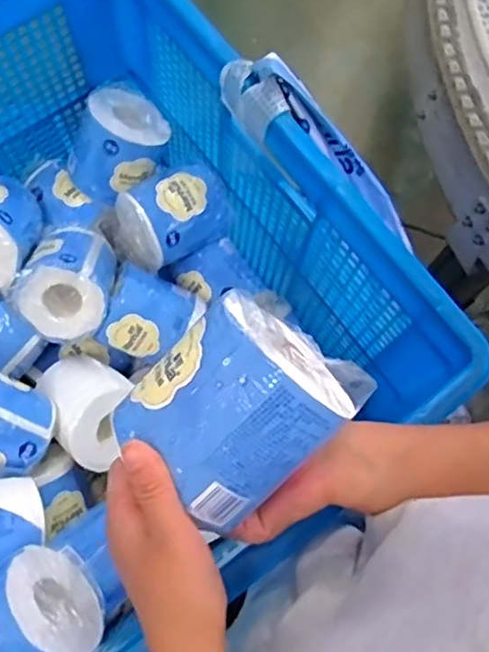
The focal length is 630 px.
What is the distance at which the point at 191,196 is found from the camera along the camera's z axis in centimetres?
75.2

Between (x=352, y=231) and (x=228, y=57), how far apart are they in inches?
7.78

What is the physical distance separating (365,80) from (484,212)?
4.193 feet

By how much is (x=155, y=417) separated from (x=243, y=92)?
13.53 inches

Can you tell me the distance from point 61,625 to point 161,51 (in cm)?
57.0

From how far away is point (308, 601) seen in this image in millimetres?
400

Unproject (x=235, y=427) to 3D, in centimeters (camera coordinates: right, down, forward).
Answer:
(-0.5, 5.3, 33.1)

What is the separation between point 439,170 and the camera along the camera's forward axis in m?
0.90

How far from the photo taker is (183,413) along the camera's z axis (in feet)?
1.11

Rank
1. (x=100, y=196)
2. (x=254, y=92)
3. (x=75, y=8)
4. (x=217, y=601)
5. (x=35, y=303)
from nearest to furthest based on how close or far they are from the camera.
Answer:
(x=217, y=601)
(x=254, y=92)
(x=75, y=8)
(x=35, y=303)
(x=100, y=196)

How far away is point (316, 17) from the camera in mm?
2007

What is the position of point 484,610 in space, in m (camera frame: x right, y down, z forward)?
(0.097, 0.115, 0.260)

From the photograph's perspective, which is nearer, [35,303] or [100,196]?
[35,303]

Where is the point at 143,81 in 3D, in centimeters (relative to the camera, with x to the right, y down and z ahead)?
(-12.6, -30.4, 76.9)

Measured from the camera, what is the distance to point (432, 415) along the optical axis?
19.82 inches

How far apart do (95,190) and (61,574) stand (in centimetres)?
45.1

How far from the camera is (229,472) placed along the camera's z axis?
13.39 inches

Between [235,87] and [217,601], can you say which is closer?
[217,601]

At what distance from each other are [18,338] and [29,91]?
283 millimetres

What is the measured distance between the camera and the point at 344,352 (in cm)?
72.1

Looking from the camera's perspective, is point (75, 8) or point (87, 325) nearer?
point (75, 8)

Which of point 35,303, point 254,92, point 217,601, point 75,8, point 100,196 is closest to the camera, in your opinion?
point 217,601

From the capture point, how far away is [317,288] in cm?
70.3
